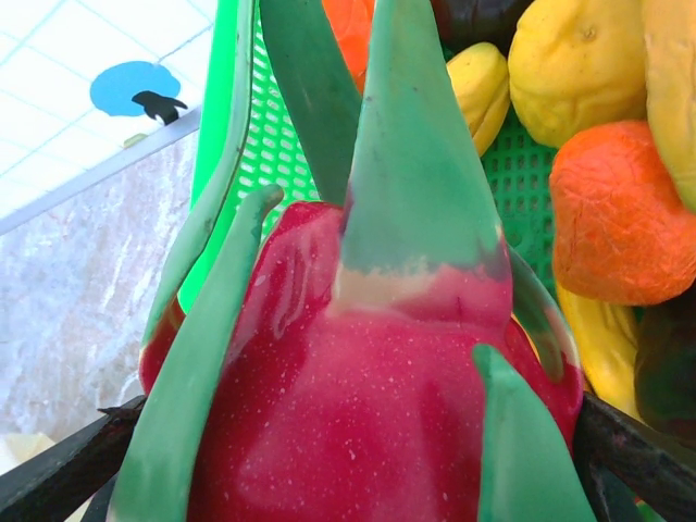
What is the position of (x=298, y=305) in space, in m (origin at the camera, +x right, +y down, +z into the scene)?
(-0.009, 0.007, 0.071)

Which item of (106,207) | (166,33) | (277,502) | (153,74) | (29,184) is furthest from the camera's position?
(29,184)

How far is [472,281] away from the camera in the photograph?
0.07 metres

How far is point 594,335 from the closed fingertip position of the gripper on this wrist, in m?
0.12

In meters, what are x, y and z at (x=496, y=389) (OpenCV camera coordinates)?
(0.022, 0.019, 0.064)

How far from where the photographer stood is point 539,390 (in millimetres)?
78

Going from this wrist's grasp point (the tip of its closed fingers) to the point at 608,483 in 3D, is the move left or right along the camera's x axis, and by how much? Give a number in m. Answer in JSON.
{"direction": "right", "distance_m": 0.035}

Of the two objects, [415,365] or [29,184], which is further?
[29,184]

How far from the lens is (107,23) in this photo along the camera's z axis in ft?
1.01

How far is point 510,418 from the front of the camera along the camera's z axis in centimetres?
6.2

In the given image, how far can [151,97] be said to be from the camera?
38.8 centimetres

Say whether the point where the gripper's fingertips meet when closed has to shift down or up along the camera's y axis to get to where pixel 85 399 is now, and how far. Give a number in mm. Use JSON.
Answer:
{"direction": "down", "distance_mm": 91}

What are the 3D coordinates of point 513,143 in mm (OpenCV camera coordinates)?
(86, -63, 225)

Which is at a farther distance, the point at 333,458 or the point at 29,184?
the point at 29,184

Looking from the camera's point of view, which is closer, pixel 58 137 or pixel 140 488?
pixel 140 488

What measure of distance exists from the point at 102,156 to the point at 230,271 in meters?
0.48

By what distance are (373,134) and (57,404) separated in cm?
46.9

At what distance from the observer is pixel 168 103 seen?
39.8 cm

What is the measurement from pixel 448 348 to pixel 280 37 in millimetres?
87

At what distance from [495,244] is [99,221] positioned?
17.52 inches

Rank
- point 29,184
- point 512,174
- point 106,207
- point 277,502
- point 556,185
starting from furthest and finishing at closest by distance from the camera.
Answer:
point 29,184 → point 106,207 → point 512,174 → point 556,185 → point 277,502

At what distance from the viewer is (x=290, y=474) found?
2.42 inches

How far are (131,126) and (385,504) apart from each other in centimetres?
46.0

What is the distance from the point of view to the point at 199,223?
90 mm

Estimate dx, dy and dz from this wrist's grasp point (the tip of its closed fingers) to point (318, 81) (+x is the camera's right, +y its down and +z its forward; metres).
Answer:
(-0.011, -0.080, 0.011)

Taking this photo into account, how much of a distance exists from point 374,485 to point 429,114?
61mm

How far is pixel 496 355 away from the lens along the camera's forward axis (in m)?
0.07
